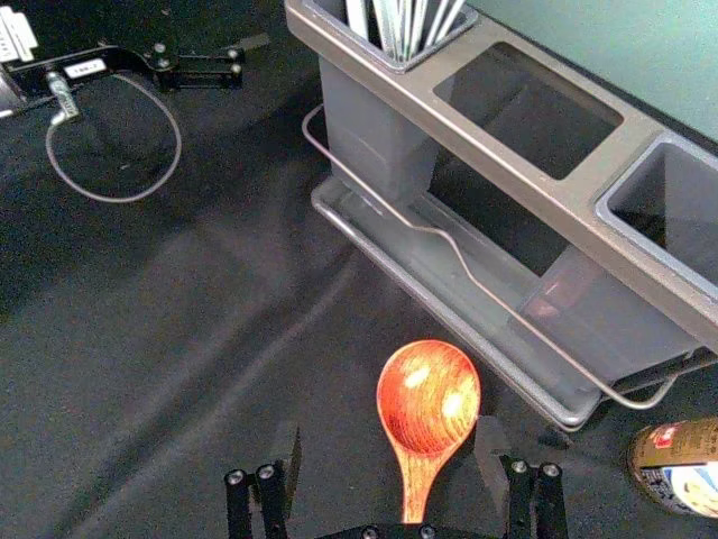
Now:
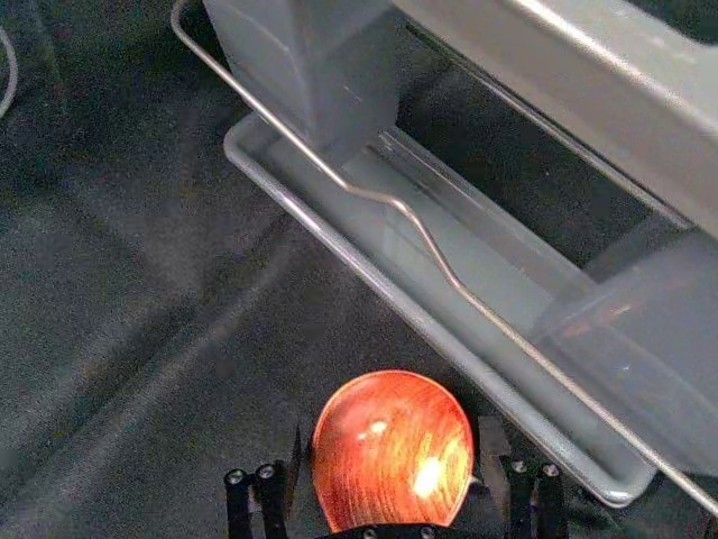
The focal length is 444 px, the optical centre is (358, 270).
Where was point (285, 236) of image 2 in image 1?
[351, 260]
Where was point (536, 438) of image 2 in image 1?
[520, 386]
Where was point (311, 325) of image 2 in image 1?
[370, 317]
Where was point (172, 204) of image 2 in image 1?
[272, 237]
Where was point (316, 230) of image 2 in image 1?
[376, 256]
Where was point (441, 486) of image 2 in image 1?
[460, 411]
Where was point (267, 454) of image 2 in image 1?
[344, 398]
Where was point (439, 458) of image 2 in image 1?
[459, 394]
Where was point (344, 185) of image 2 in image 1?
[408, 223]
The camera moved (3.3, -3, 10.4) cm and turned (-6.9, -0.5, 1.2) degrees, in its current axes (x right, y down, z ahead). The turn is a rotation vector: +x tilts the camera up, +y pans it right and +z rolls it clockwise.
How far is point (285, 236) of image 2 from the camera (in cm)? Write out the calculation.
In image 1: (351, 260)
Lens distortion: small
Corrected for the turn = (351, 260) rotated by (6.9, 0.5, -1.2) degrees = (354, 206)
Shift in x = 354 − 285 = 69 px
Pixels from centre = 354 − 358 = -4 px
Depth = (focal length × move right − pixels from centre × move ahead) / shift = (444 × 3.3 − (-4) × 10.4) / 69 = (1465.2 − (-41.6)) / 69 = 1506.8 / 69 = 21.8 cm
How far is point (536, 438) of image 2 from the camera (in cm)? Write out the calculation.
In image 1: (520, 386)
Lens distortion: small
Corrected for the turn = (520, 386) rotated by (6.9, 0.5, -1.2) degrees = (522, 327)
Shift in y = 327 − 438 = -111 px
Pixels from centre = 327 − 270 = 57 px
Depth = (focal length × move down − pixels from centre × move ahead) / shift = (444 × (-3) − 57 × 10.4) / (-111) = (-1332 − 592.8) / (-111) = -1924.8 / (-111) = 17.3 cm
